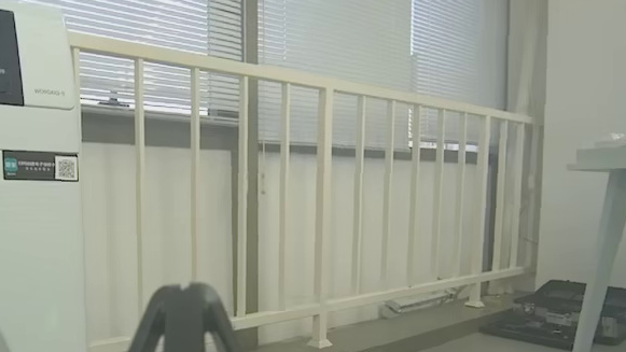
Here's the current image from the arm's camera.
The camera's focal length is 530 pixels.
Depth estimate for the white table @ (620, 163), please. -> 118.0 centimetres
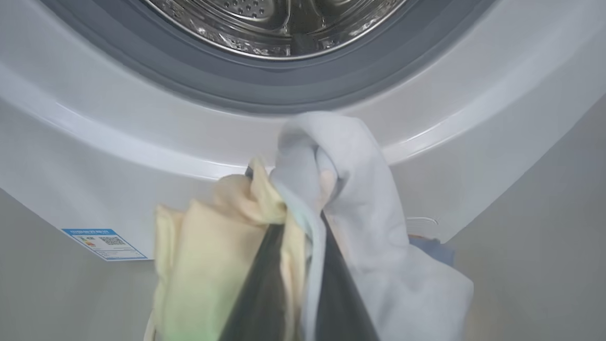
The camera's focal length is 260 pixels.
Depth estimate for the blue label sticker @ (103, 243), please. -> 35.5 centimetres
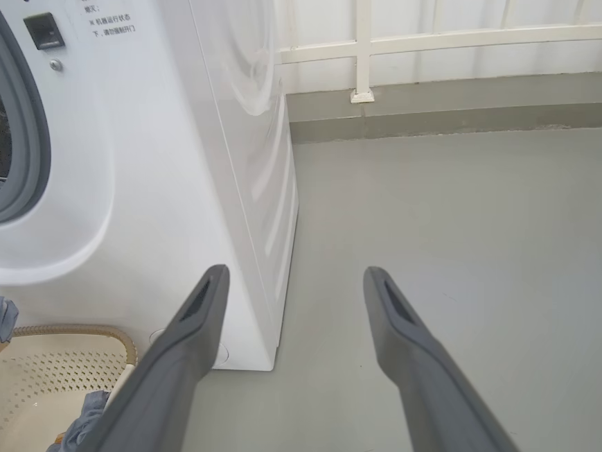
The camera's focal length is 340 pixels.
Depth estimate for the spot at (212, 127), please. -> 27.1 centimetres
